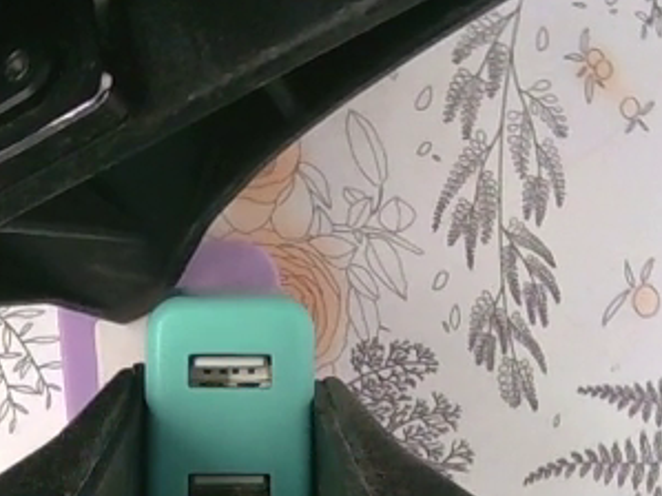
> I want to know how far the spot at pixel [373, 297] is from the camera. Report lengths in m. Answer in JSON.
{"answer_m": 0.228}
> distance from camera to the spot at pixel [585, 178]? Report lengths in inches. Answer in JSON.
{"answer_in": 9.6}
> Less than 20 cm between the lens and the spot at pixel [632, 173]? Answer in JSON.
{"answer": false}
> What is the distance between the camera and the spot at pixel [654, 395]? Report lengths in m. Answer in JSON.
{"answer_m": 0.244}
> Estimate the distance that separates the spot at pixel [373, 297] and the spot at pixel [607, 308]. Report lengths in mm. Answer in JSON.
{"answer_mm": 65}
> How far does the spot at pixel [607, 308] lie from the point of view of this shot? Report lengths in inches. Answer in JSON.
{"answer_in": 9.6}
